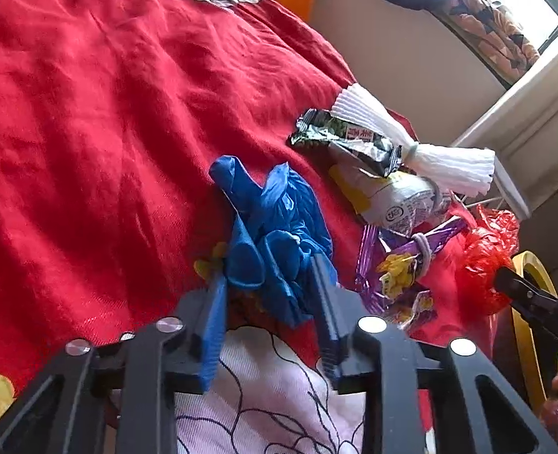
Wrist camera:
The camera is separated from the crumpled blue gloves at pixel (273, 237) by eleven centimetres.
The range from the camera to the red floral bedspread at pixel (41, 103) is ten centimetres.
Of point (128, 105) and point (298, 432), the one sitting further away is point (128, 105).
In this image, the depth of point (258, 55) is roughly twenty-three centimetres.
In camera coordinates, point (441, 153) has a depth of twenty centimetres.
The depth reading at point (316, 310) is ten centimetres.
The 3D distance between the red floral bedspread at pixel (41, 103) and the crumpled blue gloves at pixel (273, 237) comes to twelve centimetres.
